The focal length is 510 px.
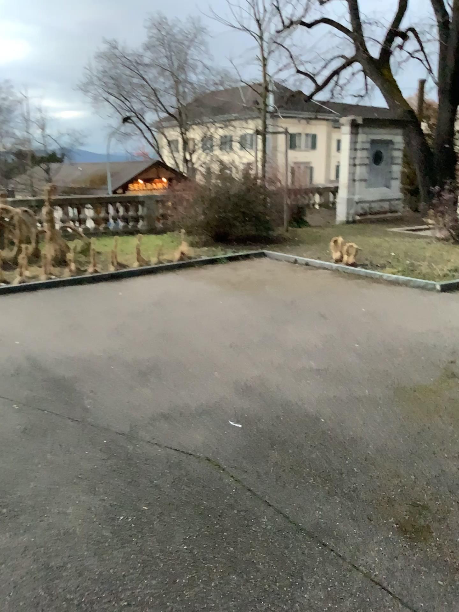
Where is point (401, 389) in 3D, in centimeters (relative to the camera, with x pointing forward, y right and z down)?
(345, 118, 61)

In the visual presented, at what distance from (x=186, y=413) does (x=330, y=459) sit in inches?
38.0

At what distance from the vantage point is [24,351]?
430 cm

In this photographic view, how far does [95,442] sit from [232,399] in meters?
0.94

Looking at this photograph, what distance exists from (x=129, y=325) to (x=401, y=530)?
3364 mm

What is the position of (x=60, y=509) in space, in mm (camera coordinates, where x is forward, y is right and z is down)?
(2295, -761, 947)

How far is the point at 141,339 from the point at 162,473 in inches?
82.6

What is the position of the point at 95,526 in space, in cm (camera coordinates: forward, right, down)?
(218, -57, 97)

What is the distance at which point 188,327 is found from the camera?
4840mm

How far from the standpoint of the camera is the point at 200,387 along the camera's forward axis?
356 cm

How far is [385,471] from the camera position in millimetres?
2545

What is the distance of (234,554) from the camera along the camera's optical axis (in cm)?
202

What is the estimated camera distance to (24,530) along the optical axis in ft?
7.10

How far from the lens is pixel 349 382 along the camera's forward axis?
3580 mm

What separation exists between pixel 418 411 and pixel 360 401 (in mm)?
351

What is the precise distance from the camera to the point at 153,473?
256 cm

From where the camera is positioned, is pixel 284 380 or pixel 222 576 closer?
pixel 222 576

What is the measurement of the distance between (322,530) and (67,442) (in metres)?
1.50

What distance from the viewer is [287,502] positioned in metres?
2.32
